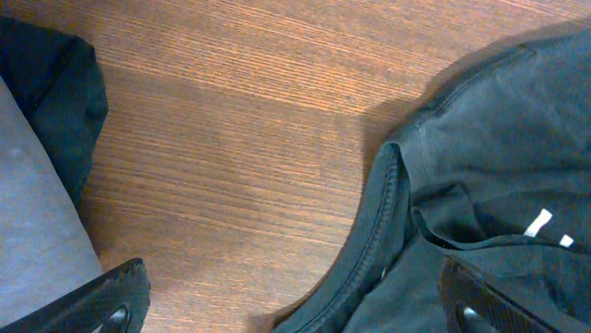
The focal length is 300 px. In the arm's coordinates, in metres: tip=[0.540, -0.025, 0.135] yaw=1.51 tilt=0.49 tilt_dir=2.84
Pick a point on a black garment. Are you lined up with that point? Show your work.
Black garment: pixel (50, 72)
Spot straight below the gripper: (272, 214)
Gap right in the image ≈ -0.130 m
Gap up in the image ≈ 0.087 m
Image right, in the arm's axes = (cos(yaw), sin(yaw)) = (cos(1.51), sin(1.51)) = (0.061, 0.998)
Image up, in the arm's axes = (-sin(yaw), cos(yaw)) = (-0.998, 0.061)
Move = gap right × image right + gap up × image up = -0.130 × (0.061, 0.998) + 0.087 × (-0.998, 0.061) = (-0.095, -0.124) m
New position = tip + move = (0.540, -0.025) + (-0.095, -0.124) = (0.445, -0.149) m
Length of the move = √((-0.095)² + (-0.124)²) = 0.156 m
Lined up (within 0.02 m)? 0.156 ≥ 0.02, so no
